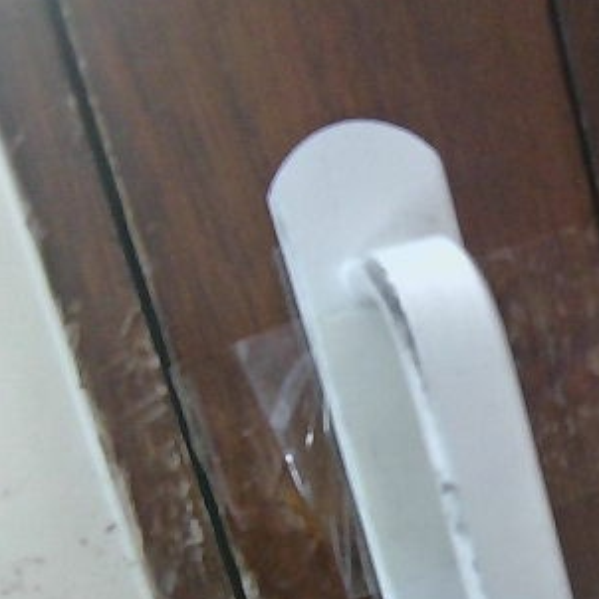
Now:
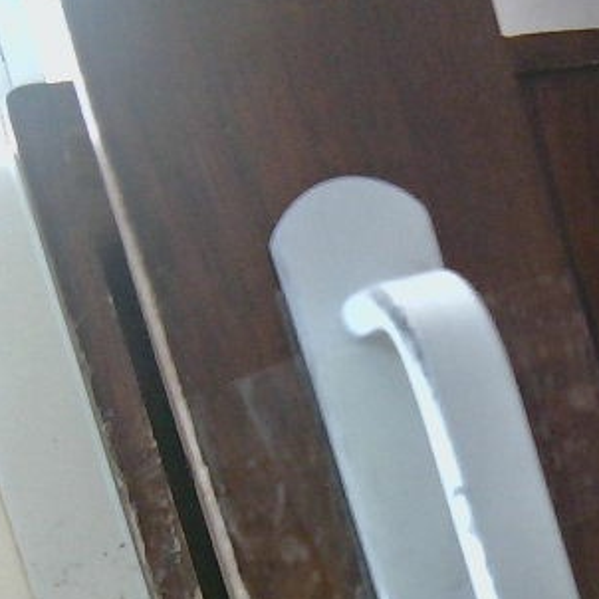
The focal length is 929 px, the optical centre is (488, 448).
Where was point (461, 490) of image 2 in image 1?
moved
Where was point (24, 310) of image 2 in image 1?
out of view
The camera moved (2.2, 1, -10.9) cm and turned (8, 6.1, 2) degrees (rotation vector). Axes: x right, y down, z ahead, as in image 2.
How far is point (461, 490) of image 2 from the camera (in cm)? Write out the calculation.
In image 1: it moved, so can't triangulate
Depth by eye: about 13.1 cm
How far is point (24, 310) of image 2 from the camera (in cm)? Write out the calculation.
In image 1: out of view, so can't triangulate
Depth by eye: about 24.3 cm
